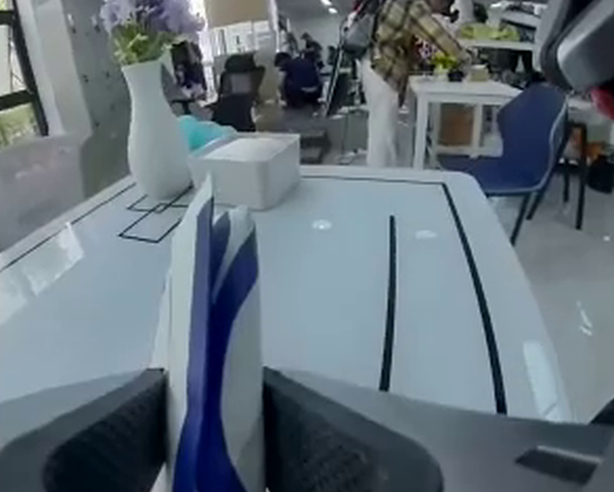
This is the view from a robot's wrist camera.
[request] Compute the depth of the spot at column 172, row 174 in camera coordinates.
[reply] 0.42 m
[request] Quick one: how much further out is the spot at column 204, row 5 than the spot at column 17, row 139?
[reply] 1.69 m
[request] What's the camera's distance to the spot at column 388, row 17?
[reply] 1.66 m
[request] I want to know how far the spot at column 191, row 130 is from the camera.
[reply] 0.49 m
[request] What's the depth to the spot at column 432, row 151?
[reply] 2.67 m
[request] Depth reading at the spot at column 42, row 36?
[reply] 1.78 m
